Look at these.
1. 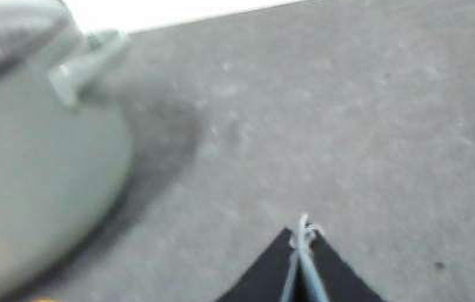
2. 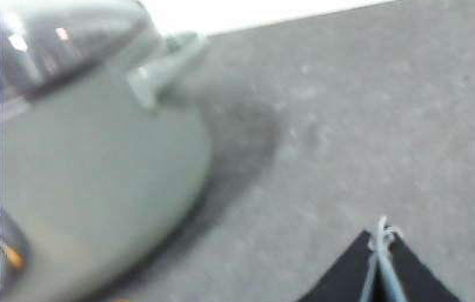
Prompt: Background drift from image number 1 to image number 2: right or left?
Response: Right.

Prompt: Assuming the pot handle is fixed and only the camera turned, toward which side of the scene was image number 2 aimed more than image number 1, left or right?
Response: Left.

